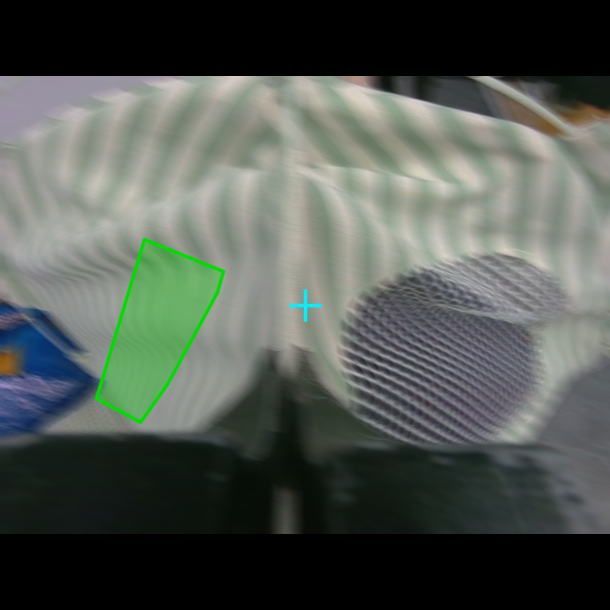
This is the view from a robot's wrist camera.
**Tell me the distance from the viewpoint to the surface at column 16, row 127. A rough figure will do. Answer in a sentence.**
The camera sees the surface at column 16, row 127 at a depth of 437 mm.

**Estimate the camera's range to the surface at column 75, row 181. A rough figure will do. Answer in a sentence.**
Seen from the camera, the surface at column 75, row 181 lies at a depth of 210 mm.

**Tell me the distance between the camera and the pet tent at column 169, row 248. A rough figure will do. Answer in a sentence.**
From where the picture was taken, the pet tent at column 169, row 248 is about 185 mm away.

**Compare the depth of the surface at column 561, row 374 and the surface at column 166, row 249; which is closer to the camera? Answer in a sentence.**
Between the surface at column 561, row 374 and the surface at column 166, row 249, the lens is nearest to the surface at column 166, row 249.

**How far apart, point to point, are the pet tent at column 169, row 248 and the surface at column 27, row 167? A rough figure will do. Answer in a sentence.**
The distance of the pet tent at column 169, row 248 from the surface at column 27, row 167 is about 103 mm.

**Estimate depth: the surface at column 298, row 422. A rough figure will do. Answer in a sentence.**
The depth at the surface at column 298, row 422 is 86 mm.

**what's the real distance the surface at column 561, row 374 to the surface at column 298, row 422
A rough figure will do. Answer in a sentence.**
The real-world distance between the surface at column 561, row 374 and the surface at column 298, row 422 is approximately 253 mm.

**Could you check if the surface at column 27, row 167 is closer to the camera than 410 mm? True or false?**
true

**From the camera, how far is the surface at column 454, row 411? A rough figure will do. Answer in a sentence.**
The camera sees the surface at column 454, row 411 at a depth of 210 mm.

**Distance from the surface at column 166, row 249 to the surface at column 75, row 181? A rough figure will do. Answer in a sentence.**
The 3D distance between the surface at column 75, row 181 and the surface at column 166, row 249 comes to 73 mm.

